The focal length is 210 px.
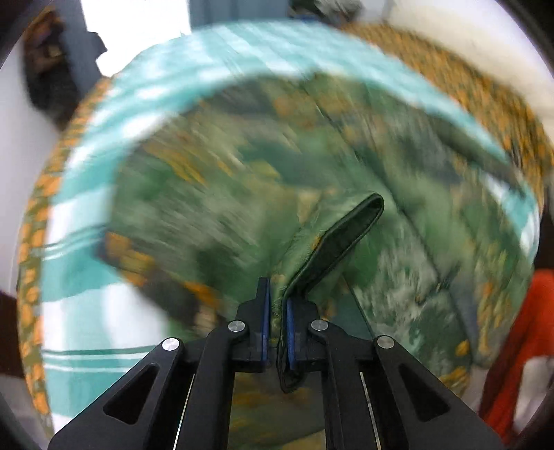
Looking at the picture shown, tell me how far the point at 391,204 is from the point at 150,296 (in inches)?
10.19

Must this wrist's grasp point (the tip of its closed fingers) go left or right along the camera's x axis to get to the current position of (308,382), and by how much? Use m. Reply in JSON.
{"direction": "right", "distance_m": 0.023}

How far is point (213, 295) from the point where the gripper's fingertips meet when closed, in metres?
0.064

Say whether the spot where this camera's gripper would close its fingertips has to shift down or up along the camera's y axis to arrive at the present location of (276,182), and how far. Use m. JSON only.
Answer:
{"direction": "up", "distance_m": 0.085}

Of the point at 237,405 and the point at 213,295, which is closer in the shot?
the point at 237,405

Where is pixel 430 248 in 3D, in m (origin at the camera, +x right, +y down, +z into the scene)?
(0.159, 0.018, 0.178)

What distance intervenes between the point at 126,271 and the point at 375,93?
49.8 centimetres

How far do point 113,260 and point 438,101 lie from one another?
2.985 ft

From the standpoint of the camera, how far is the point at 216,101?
0.936 ft

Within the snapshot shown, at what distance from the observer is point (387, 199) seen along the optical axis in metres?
0.208

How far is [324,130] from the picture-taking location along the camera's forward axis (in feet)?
0.872

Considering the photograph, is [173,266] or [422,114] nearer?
[173,266]

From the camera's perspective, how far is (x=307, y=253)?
11.3cm

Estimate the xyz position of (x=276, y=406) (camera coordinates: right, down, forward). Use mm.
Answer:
(-1, 129, 115)

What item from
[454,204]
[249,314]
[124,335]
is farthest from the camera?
[454,204]

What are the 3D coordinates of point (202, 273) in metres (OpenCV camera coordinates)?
(-0.064, 0.036, 0.171)

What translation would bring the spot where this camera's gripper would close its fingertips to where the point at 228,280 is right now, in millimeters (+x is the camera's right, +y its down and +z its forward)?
(-40, 6, 37)

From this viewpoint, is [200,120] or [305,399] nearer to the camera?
[305,399]

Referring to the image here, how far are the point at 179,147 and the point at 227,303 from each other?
0.649 ft

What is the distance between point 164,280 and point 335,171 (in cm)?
20.9

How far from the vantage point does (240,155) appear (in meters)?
0.234

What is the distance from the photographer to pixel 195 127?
0.252 m

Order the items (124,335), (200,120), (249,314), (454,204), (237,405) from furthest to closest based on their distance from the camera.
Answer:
(200,120), (454,204), (124,335), (237,405), (249,314)

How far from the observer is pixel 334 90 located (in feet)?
1.074

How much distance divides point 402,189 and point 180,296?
0.256 meters

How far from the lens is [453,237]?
180 mm

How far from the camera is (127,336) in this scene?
145 millimetres
